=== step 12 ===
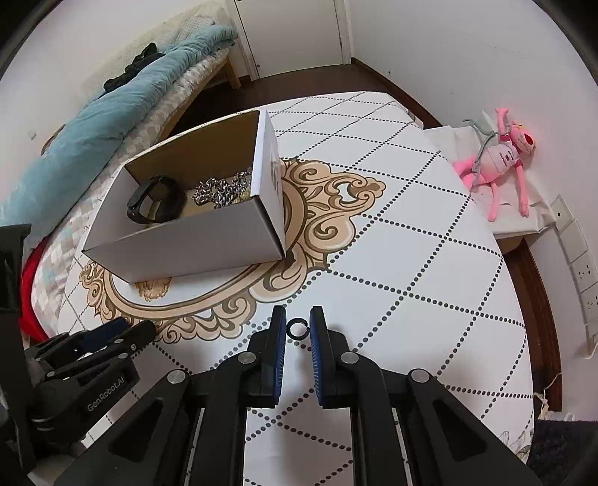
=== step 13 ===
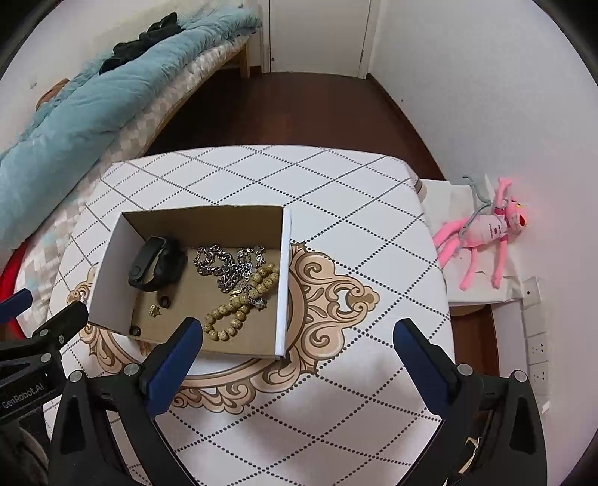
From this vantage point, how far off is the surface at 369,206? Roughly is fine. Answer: approximately 11 inches
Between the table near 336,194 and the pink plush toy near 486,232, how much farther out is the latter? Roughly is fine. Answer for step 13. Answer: approximately 8 inches
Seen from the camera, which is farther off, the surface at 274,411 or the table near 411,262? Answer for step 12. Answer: the table near 411,262
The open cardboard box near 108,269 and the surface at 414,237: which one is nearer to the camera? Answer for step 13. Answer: the open cardboard box near 108,269
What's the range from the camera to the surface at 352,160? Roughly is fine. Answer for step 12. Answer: approximately 9 inches
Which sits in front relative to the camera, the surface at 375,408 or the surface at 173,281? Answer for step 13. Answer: the surface at 375,408
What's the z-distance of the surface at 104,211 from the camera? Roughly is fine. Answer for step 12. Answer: approximately 7 inches
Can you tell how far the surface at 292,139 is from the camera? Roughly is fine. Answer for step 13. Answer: approximately 42 inches
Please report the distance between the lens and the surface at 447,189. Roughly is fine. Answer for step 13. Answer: approximately 25 inches
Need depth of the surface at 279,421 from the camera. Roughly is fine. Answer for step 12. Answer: approximately 5 inches
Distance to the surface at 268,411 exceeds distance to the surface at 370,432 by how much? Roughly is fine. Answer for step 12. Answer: approximately 3 inches
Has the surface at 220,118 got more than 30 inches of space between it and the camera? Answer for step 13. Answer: yes
